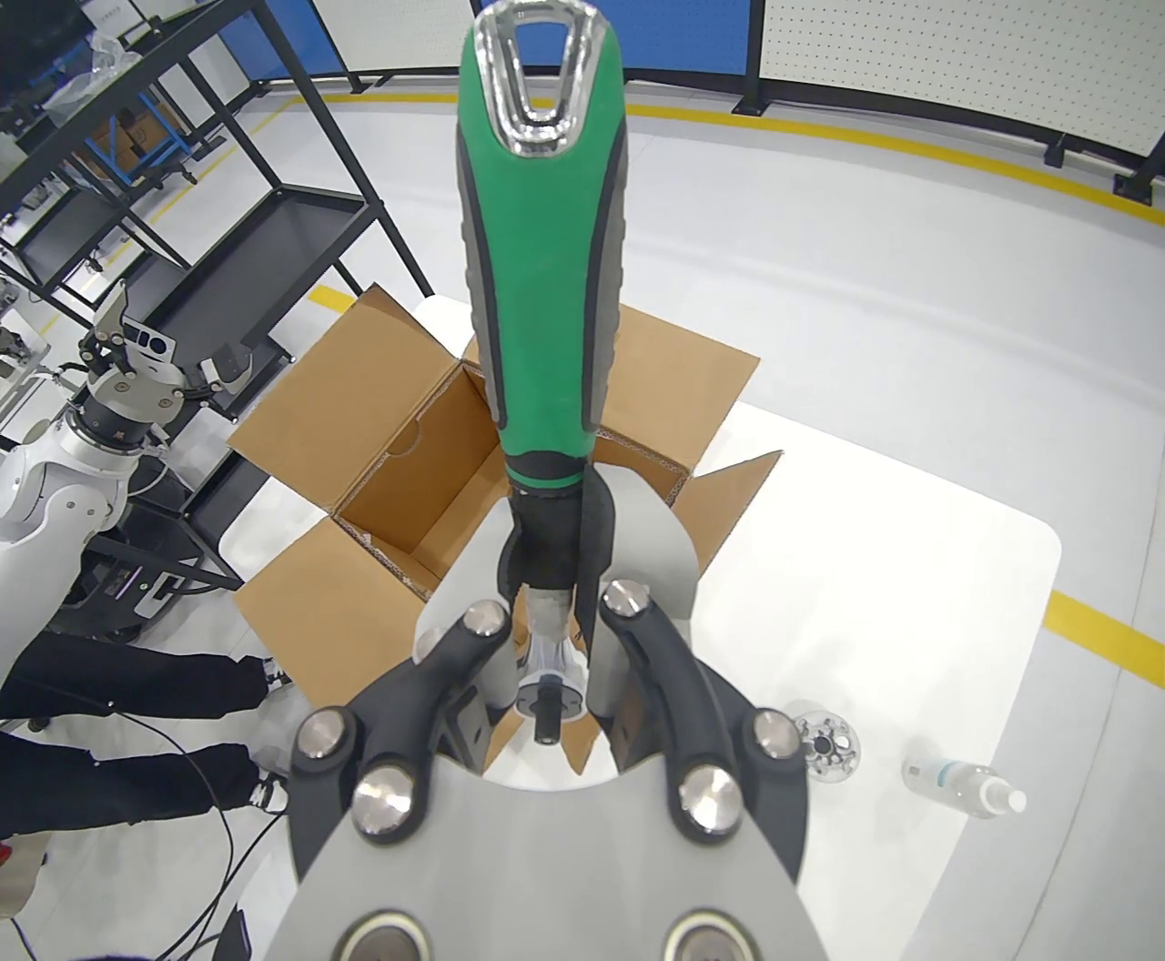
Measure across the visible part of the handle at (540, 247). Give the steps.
Real span ≈ 2.8 cm
Endpoints: (467, 247), (621, 247)
Span in the image = 621 - 467 = 154 px
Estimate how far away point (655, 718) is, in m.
0.068
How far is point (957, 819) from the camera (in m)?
0.367
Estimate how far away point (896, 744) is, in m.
0.401
